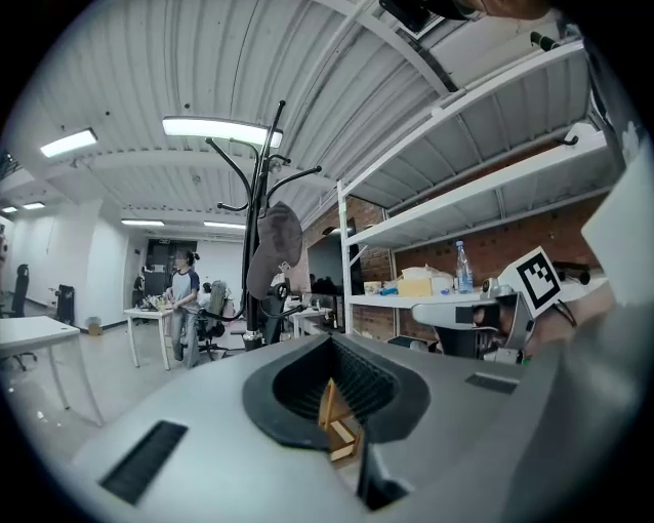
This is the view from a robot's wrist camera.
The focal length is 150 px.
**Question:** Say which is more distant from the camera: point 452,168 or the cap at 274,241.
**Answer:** point 452,168

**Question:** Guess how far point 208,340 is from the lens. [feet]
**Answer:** 6.7

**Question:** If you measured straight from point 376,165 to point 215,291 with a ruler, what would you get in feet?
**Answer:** 8.2

